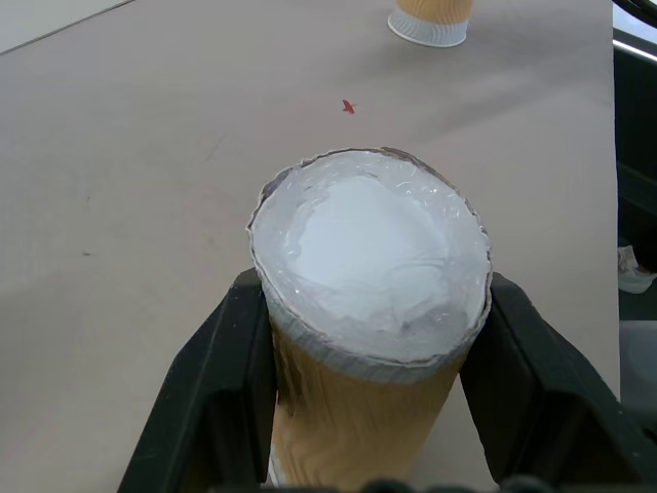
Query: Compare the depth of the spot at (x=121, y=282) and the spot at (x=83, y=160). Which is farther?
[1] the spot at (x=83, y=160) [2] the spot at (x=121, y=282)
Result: 1
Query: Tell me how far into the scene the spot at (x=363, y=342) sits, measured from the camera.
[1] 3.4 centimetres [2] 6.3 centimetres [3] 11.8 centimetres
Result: 2
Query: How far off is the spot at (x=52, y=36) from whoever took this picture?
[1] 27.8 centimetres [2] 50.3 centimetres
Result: 1
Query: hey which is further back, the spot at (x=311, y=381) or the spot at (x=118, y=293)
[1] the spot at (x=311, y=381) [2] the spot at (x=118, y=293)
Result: 2
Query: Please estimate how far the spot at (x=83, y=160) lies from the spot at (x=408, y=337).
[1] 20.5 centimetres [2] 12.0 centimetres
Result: 1
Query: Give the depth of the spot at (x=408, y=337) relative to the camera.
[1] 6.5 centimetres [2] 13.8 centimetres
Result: 1
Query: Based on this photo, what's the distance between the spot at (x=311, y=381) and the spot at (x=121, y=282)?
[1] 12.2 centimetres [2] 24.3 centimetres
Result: 1
